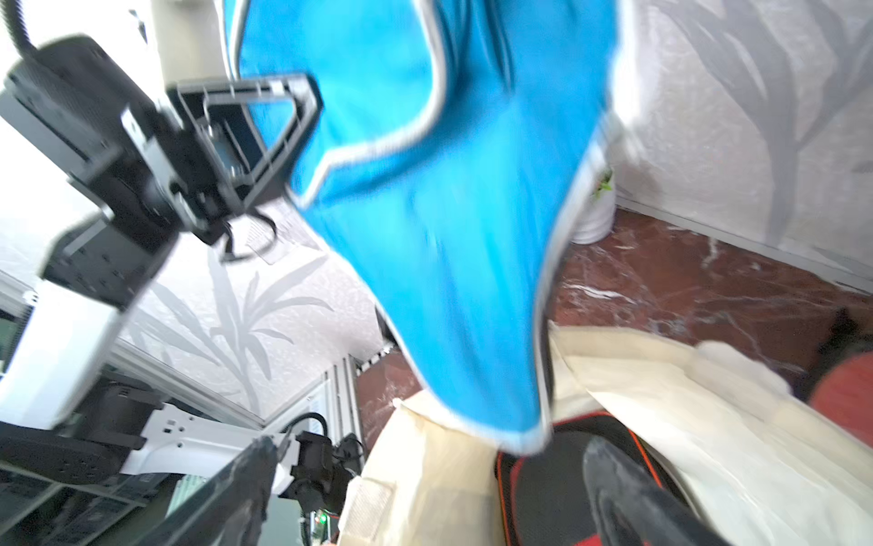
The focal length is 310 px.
- Which way is the blue cover located at (x=438, y=217) from the fingertips, left or right, and how far (m)?
- right 0.004 metres
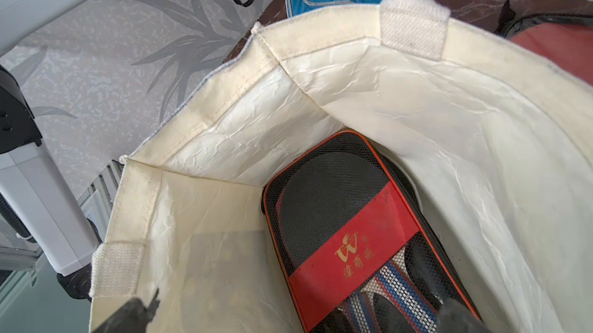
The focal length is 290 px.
- Which way is the black-and-red case located at (x=370, y=276) from the fingertips, left or right, and how far?
Options: left 0.088 metres | right 0.088 metres
- right 0.088 metres
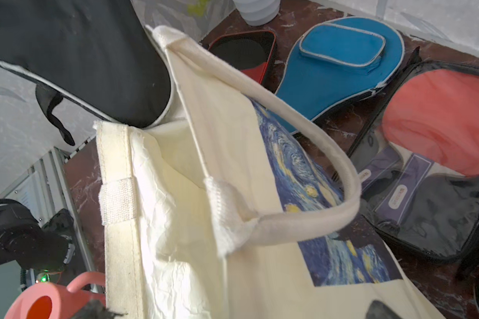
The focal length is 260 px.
- Which way is the blue cover located at (x=321, y=84) from the fingertips, left or right, and how far?
Options: right 0.151 metres | left 0.151 metres
- right 0.151 metres
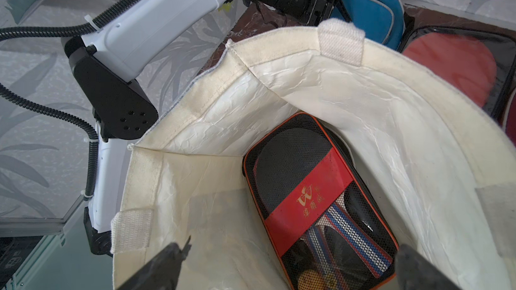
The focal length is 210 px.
- Which way is the black-and-red case located at (x=334, y=241) from the fingertips, left or right, and how far?
Options: left 0.070 metres | right 0.070 metres
- right 0.070 metres
